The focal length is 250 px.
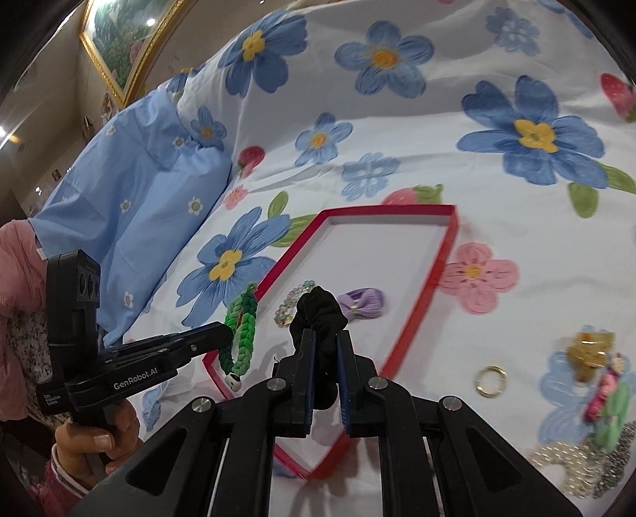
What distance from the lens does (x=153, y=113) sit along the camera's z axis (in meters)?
0.582

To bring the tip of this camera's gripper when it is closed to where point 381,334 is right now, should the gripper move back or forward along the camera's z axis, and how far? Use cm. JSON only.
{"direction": "forward", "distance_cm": 8.4}

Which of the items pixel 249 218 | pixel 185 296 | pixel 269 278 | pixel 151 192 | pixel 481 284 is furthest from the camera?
pixel 151 192

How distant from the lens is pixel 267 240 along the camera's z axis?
1.353 ft

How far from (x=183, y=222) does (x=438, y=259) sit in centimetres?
62.8

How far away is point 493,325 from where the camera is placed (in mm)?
162

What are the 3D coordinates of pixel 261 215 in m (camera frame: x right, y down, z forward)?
(-0.128, -0.118, 0.486)

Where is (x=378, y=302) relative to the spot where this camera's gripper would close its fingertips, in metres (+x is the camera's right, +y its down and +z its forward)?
(0.050, -0.009, 0.095)

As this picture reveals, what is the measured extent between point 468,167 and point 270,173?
43.5 cm

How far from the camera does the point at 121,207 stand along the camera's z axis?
587 millimetres

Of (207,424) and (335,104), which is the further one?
(335,104)

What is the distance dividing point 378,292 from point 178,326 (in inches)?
13.95

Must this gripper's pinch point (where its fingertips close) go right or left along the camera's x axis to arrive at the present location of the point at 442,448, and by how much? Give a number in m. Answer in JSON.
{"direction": "right", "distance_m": 0.034}

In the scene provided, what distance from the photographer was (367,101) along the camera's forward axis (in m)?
0.385

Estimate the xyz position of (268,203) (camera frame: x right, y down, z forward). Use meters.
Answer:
(-0.118, -0.149, 0.501)

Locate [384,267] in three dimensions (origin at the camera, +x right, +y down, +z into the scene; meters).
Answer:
(0.068, -0.006, 0.267)

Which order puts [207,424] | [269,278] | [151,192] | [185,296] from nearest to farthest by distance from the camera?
[207,424] < [269,278] < [185,296] < [151,192]

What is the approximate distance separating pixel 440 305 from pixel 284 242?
265mm

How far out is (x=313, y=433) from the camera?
0.174 m

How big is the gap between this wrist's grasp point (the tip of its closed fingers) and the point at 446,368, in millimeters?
106

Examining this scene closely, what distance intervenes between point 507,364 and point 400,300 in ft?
0.390

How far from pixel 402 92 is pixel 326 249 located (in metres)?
0.328

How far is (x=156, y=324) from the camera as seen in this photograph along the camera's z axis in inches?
16.89

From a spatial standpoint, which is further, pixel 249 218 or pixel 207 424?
pixel 249 218

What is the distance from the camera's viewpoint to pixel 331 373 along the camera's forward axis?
0.366 feet

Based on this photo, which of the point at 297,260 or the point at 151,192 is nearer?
the point at 297,260

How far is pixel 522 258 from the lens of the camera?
17.7 centimetres
